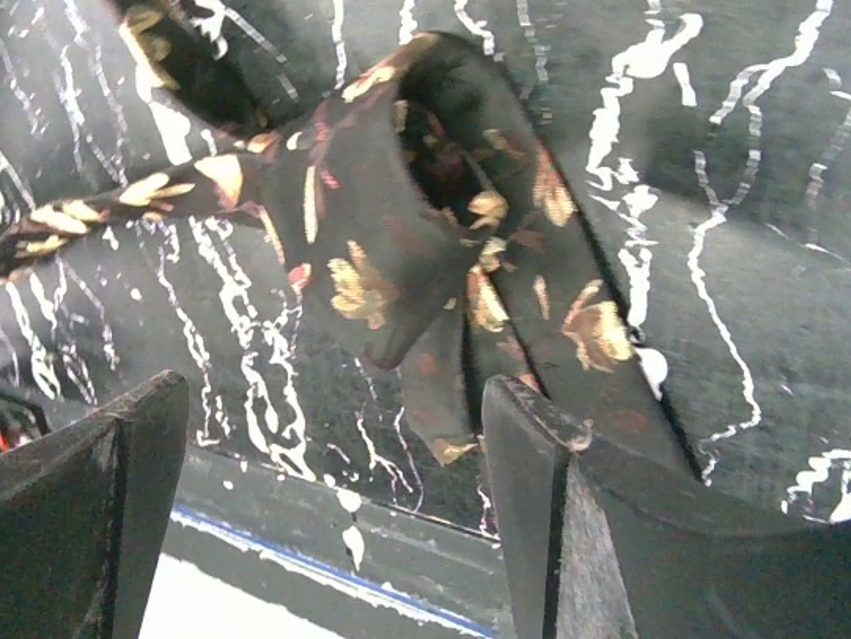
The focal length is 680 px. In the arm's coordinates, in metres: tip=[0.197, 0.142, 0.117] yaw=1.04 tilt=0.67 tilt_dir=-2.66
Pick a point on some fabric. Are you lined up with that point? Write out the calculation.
Fabric: at (406, 195)
Where the gripper would land, going straight down: (437, 294)
Gap right in the image ≈ -0.006 m
Gap up in the image ≈ 0.030 m
Image right, in the arm's axes = (cos(yaw), sin(yaw)) = (cos(1.04), sin(1.04)) = (0.506, 0.862)
Image up, in the arm's axes = (-sin(yaw), cos(yaw)) = (-0.862, 0.506)
Move = gap right * image right + gap up * image up = -0.006 * (0.506, 0.862) + 0.030 * (-0.862, 0.506) = (-0.029, 0.010) m
New position = tip + move = (0.197, 0.142) + (-0.029, 0.010) = (0.168, 0.152) m
Length of the move = sqrt((-0.029)^2 + 0.010^2) = 0.031 m
Lined up (within 0.02 m)? 0.031 >= 0.02, so no
